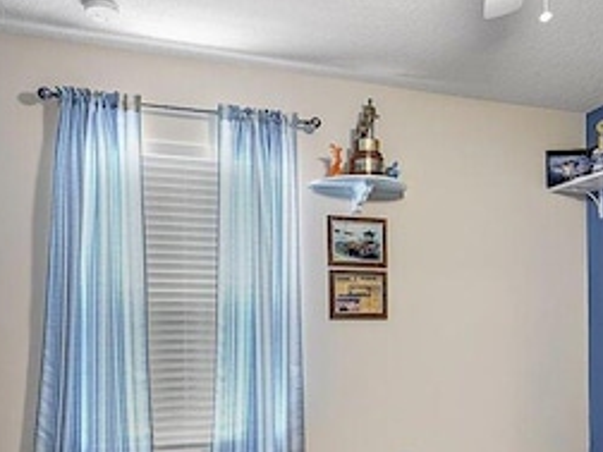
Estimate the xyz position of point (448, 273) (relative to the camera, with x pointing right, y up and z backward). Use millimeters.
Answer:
(866, -303, -3890)

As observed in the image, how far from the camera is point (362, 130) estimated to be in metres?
3.66

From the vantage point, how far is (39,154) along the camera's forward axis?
3231 mm

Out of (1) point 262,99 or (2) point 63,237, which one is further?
(1) point 262,99

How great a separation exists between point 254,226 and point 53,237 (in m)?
0.95

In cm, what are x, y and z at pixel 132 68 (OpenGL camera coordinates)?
(-83, 74, -345)

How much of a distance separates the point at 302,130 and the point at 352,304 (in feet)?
3.20

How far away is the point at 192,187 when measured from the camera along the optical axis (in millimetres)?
3423

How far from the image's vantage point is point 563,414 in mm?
3969

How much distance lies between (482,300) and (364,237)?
2.76 ft

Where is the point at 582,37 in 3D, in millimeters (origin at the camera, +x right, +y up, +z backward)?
(1335, 864, -3319)

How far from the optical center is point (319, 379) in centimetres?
351

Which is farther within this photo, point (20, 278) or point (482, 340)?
point (482, 340)

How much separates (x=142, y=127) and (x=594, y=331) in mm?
2934

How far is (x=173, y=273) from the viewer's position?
332 centimetres

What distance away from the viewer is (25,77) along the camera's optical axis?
10.8ft

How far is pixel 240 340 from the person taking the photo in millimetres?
3267

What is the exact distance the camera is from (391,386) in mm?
3647

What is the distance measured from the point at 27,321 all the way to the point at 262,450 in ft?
4.17

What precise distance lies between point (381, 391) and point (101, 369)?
1.53 metres
